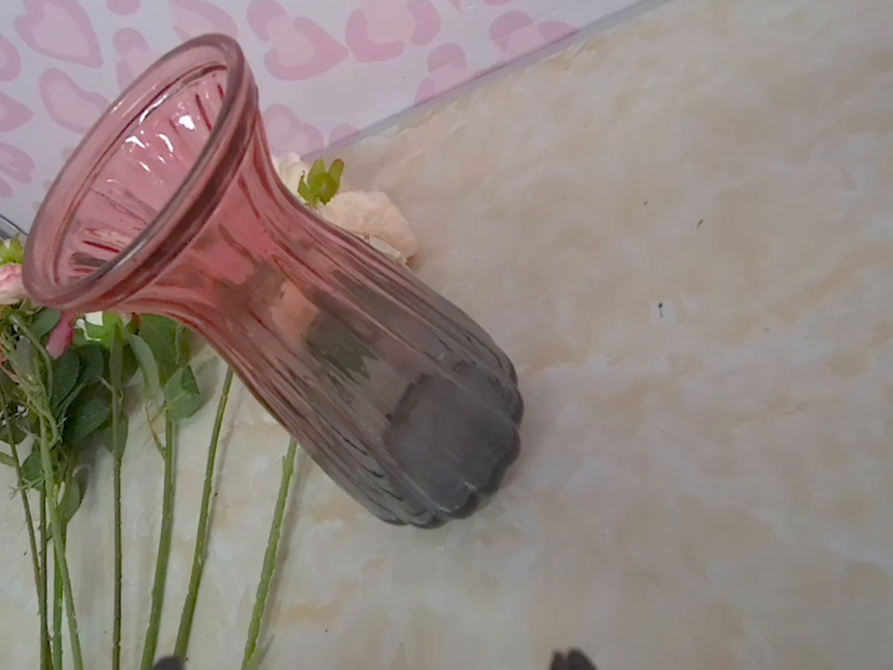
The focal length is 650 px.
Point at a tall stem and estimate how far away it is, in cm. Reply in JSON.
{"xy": [269, 562], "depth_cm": 36.7}
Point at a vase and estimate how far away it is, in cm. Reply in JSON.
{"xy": [173, 230], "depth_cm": 17.4}
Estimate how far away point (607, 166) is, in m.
0.376
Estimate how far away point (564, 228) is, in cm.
37.1
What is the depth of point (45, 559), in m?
0.454
